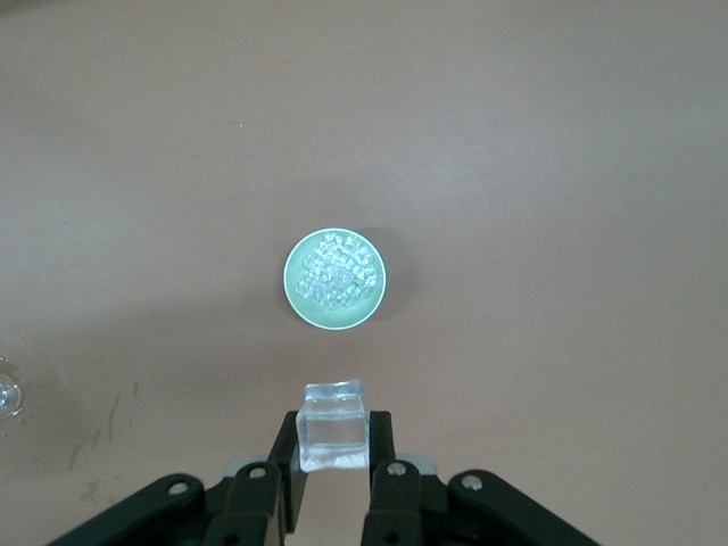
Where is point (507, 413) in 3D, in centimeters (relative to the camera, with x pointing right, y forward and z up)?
(20.6, 64.1, -20.3)

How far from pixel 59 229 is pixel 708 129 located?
91.3 cm

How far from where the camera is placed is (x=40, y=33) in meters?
0.603

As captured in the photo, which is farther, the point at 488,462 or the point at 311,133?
the point at 488,462

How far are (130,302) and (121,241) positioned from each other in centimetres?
8.9

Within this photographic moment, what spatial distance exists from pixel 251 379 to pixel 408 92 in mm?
464

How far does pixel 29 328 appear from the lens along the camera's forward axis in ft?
2.144

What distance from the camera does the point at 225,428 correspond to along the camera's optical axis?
0.660 m

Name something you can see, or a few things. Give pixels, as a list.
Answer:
- clear ice cube [333,423]

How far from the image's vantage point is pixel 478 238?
0.613m

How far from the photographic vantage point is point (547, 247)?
61.0 centimetres

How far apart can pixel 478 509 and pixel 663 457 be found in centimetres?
71.3

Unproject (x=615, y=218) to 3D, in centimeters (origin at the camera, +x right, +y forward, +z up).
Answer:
(34.3, 60.2, 7.7)

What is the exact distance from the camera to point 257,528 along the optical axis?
0.089m

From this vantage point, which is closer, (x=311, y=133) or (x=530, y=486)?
(x=311, y=133)

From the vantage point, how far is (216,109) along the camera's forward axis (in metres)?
0.606

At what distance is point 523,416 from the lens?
2.102 ft

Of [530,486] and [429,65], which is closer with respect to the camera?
[429,65]
